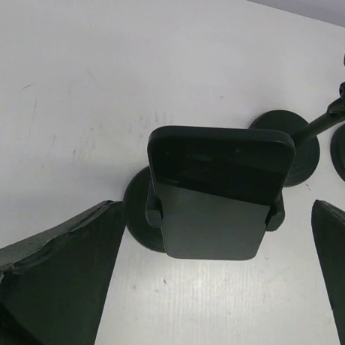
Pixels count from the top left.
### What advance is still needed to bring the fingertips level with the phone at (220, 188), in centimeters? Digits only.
2.3

